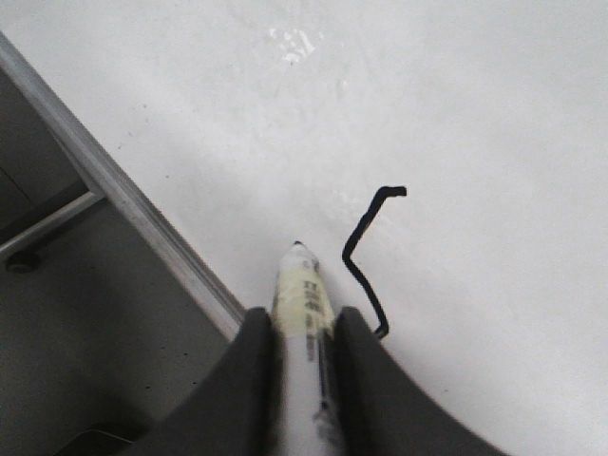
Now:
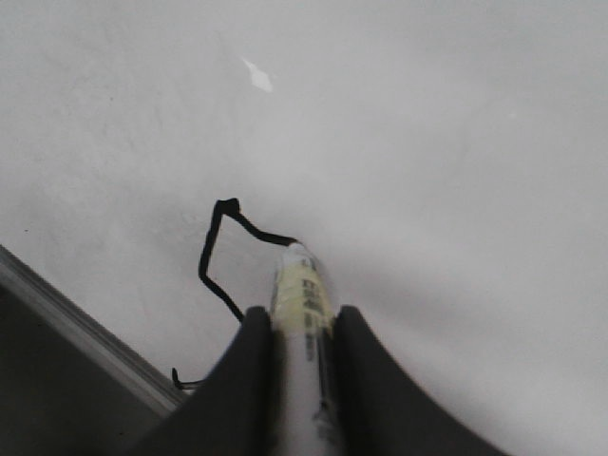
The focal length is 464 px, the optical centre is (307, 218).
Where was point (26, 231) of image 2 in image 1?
[166, 177]
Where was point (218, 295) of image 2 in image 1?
[357, 280]
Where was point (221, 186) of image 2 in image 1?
[391, 171]
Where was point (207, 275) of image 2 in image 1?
[351, 257]
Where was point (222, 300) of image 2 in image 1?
[361, 286]
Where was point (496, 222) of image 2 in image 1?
out of view
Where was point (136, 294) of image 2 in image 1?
[267, 260]
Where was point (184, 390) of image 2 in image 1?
hidden
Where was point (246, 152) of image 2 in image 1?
[430, 141]
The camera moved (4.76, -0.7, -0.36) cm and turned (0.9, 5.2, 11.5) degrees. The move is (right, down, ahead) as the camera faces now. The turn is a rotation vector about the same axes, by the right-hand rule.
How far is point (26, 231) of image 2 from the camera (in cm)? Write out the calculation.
Match in image 1: (166, 177)
Lens distortion: small
Without the rotation = (166, 177) rotated by (-0.9, -5.2, -11.5) degrees = (114, 217)
Shift in x = 114 - 26 = 88 px
Pixels from centre = 114 - 307 = -193 px
Depth = (focal length * move right - pixels from centre * move ahead) / shift = (464 * 4.76 - (-193) * (-0.36)) / 88 = (2208.64 - 69.48) / 88 = 2139.16 / 88 = 24.3 cm
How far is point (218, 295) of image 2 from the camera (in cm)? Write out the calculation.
Match in image 1: (357, 280)
Lens distortion: small
Without the rotation = (357, 280) rotated by (-0.9, -5.2, -11.5) degrees = (327, 280)
Shift in x = 327 - 218 = 109 px
Pixels from centre = 327 - 307 = 20 px
Depth = (focal length * move right - pixels from centre * move ahead) / shift = (464 * 4.76 - 20 * (-0.36)) / 109 = (2208.64 - (-7.2)) / 109 = 2215.84 / 109 = 20.3 cm
